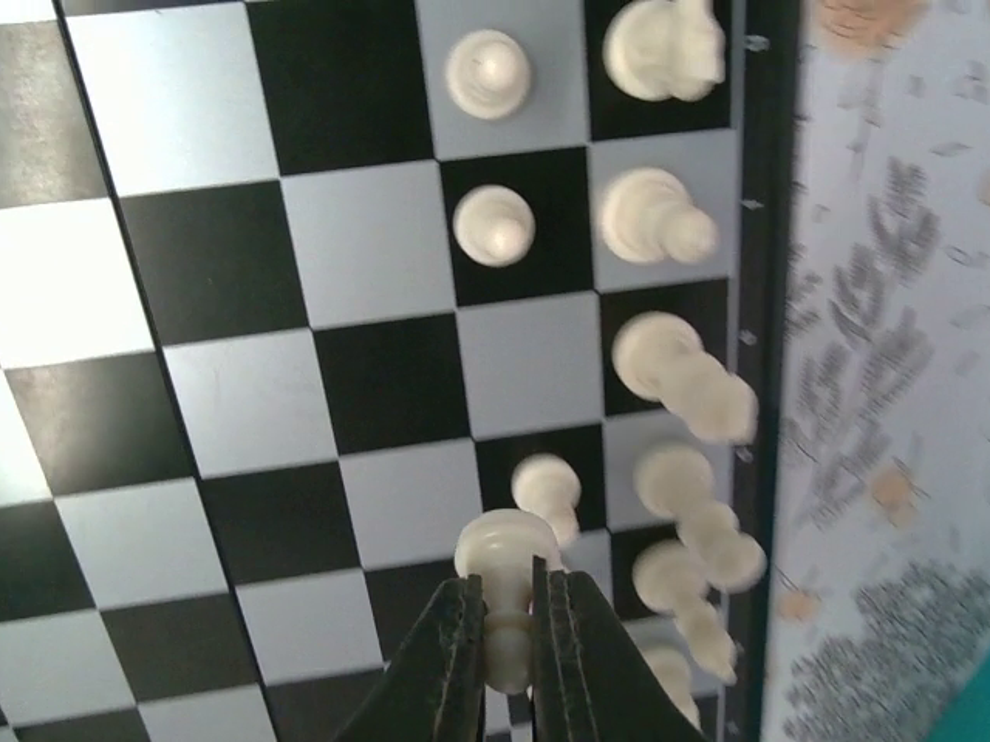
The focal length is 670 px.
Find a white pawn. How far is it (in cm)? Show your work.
Location: (545, 479)
Edge pixels: (520, 464), (576, 516)
Span in the image = √((576 - 520)² + (516 - 464)²) = 76 px
True span ≈ 2.0 cm
Distance = focal length × true span / span in the image = 670 × 2.0 / 76 = 17.6 cm
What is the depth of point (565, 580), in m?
0.09
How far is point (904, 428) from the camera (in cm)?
19.3
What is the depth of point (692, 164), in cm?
14.2
